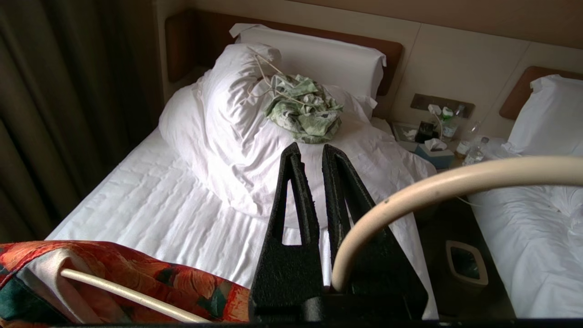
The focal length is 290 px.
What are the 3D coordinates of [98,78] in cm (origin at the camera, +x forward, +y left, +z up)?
(170.7, 114.0, 50.8)

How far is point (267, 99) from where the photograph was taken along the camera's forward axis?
1.002 meters

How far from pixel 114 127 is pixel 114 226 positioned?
3.885 feet

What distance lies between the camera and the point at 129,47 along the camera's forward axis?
1.806 m

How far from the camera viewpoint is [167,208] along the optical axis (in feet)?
3.324

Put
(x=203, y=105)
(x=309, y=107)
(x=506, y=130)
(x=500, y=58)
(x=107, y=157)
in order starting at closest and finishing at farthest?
(x=309, y=107) < (x=203, y=105) < (x=500, y=58) < (x=506, y=130) < (x=107, y=157)

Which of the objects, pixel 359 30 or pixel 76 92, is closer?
pixel 359 30

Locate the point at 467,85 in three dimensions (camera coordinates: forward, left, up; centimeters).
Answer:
(159.2, -95.3, 43.1)

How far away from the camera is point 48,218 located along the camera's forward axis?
1451 mm

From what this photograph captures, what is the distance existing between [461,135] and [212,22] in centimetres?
153.3

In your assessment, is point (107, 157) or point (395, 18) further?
point (107, 157)

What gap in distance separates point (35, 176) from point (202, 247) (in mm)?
1166

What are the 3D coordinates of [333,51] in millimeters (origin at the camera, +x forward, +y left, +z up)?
(1376, -190, 530)

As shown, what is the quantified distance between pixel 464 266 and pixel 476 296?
0.425 feet

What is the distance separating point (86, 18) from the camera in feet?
5.258

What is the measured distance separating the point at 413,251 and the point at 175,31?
4.624ft

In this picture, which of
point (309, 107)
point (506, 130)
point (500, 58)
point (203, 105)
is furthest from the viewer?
point (506, 130)

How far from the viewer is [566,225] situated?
45.83 inches

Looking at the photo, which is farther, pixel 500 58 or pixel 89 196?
pixel 500 58

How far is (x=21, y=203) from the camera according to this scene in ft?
4.063

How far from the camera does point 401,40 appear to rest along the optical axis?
1478mm

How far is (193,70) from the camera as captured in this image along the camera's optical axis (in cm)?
161.5

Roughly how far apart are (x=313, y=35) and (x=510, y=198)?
1206mm
